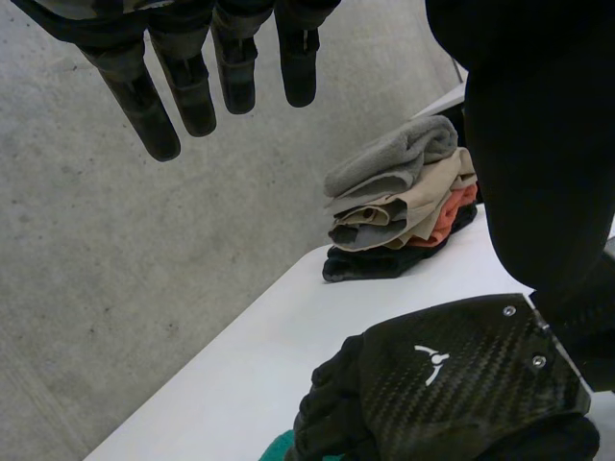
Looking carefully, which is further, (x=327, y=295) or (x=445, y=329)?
(x=327, y=295)

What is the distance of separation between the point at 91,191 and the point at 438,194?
575 mm

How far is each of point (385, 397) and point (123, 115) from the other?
2.406 feet

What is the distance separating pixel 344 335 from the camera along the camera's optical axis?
525 millimetres

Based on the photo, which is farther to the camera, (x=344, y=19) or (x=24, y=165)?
(x=344, y=19)

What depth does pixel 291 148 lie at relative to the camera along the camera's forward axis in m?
1.07

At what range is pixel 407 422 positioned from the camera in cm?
16.7

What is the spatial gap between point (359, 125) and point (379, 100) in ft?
0.80

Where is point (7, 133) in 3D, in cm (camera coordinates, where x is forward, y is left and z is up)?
(57.3, 46.2, 15.3)

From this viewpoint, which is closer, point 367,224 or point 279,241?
point 367,224

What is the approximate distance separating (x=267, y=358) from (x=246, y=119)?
0.63 m

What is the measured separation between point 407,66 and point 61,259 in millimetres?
1806

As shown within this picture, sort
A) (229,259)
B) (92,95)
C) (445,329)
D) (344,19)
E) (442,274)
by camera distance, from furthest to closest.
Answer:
(344,19)
(229,259)
(92,95)
(442,274)
(445,329)

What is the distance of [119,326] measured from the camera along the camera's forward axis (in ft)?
2.08

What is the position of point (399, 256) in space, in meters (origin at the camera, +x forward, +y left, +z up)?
(0.599, -0.144, -0.037)

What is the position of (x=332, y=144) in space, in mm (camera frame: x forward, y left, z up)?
(1231, -77, 291)

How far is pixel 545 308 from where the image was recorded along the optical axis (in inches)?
7.05

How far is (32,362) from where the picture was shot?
537 mm

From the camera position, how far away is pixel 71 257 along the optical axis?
1.977 ft

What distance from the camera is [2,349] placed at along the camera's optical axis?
0.52 meters

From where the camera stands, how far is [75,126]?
2.129 ft

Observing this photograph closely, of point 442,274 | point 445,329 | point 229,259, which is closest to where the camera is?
point 445,329

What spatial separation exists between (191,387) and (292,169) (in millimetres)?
638
